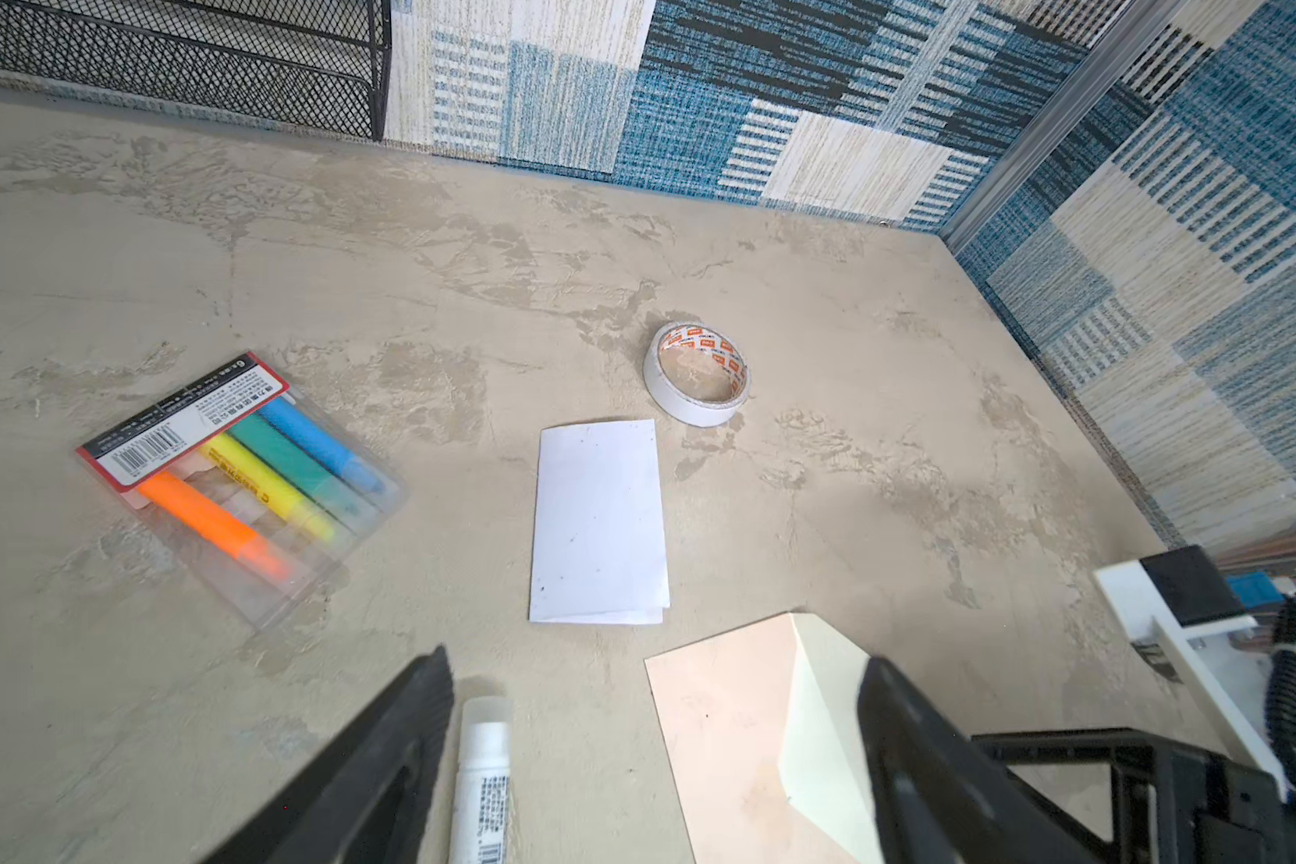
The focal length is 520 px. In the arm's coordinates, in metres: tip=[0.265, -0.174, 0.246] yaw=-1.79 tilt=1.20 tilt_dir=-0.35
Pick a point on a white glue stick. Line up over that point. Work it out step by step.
White glue stick: pixel (480, 801)
Spot straight below the gripper: (504, 805)
Gap right in the image: about -0.011 m
Gap up in the image: about 0.001 m
Image right, in the arm's axes = (cos(yaw), sin(yaw)) = (cos(-1.79), sin(-1.79)) = (-0.217, -0.976)
Image up, in the arm's axes = (-sin(yaw), cos(yaw)) = (0.976, -0.217)
Move = gap right * image right + gap up * image up = -0.011 * (-0.217, -0.976) + 0.001 * (0.976, -0.217) = (0.003, 0.011) m
Goal = tip + move = (0.265, -0.174) + (0.003, 0.011) = (0.268, -0.163) m
Distance to move = sqrt(0.003^2 + 0.011^2) = 0.011 m
Lined up before moving (within 0.02 m)? 0.011 < 0.02, so yes
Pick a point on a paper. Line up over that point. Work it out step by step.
Paper: pixel (599, 581)
Spot straight below the gripper: (504, 805)
Gap right in the image: about 0.040 m
Gap up in the image: about 0.103 m
Image right, in the arm's axes = (cos(yaw), sin(yaw)) = (cos(-1.79), sin(-1.79)) = (-0.217, -0.976)
Image up, in the arm's axes = (-sin(yaw), cos(yaw)) = (0.976, -0.217)
Move = gap right * image right + gap up * image up = 0.040 * (-0.217, -0.976) + 0.103 * (0.976, -0.217) = (0.092, -0.061) m
Goal = tip + move = (0.265, -0.174) + (0.092, -0.061) = (0.357, -0.235) m
Distance to move = sqrt(0.092^2 + (-0.061)^2) = 0.110 m
Lined up before moving (within 0.02 m)? 0.110 >= 0.02, so no
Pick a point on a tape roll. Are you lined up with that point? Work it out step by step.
Tape roll: pixel (693, 411)
Spot straight below the gripper: (504, 805)
Gap right in the image: about 0.107 m
Gap up in the image: about 0.240 m
Image right, in the arm's axes = (cos(yaw), sin(yaw)) = (cos(-1.79), sin(-1.79)) = (-0.217, -0.976)
Image up, in the arm's axes = (-sin(yaw), cos(yaw)) = (0.976, -0.217)
Move = gap right * image right + gap up * image up = 0.107 * (-0.217, -0.976) + 0.240 * (0.976, -0.217) = (0.211, -0.157) m
Goal = tip + move = (0.265, -0.174) + (0.211, -0.157) = (0.476, -0.331) m
Distance to move = sqrt(0.211^2 + (-0.157)^2) = 0.263 m
Lined up (within 0.02 m)? 0.263 >= 0.02, so no
